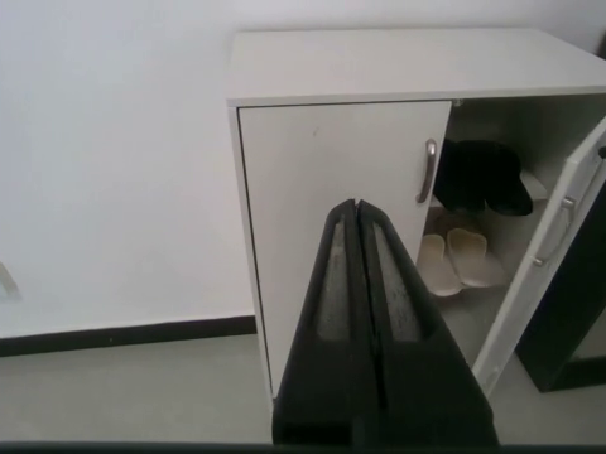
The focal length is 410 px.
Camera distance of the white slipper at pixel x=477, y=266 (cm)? 86.1
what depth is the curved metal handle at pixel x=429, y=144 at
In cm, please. 55.7
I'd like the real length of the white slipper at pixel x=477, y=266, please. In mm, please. 141
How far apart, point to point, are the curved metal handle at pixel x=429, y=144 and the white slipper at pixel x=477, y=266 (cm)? 40.2
